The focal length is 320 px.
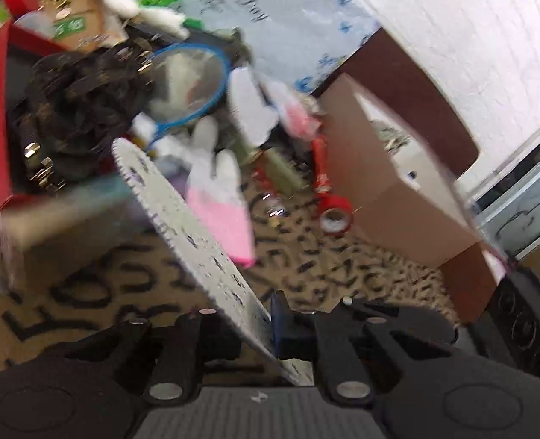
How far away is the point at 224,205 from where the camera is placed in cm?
27.4

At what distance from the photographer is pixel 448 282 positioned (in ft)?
1.968

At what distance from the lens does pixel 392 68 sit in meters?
0.517

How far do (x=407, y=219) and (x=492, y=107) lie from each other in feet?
1.810

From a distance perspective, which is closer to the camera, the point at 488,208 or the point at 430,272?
the point at 430,272

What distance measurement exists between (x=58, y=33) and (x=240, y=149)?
0.240m

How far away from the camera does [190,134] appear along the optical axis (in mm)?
303

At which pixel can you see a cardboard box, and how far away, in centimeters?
(391, 184), 35.5 centimeters

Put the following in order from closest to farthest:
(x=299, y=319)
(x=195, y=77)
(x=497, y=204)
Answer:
1. (x=299, y=319)
2. (x=195, y=77)
3. (x=497, y=204)

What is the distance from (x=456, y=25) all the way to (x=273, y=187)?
53.6cm

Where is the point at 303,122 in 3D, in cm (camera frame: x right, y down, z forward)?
(4.4, -12.3, 39.0)

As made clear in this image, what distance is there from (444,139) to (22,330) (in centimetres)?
80.8

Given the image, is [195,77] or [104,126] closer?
[104,126]

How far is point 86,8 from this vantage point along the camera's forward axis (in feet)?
0.780

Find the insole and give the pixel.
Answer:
(195,240)

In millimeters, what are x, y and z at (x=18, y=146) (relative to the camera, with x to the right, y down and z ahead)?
(-151, -44, 143)

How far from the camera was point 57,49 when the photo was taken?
0.550ft

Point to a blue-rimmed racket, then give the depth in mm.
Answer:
[195, 86], 285 mm

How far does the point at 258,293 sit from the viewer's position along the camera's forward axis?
0.257m

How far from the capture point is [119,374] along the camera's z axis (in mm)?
63
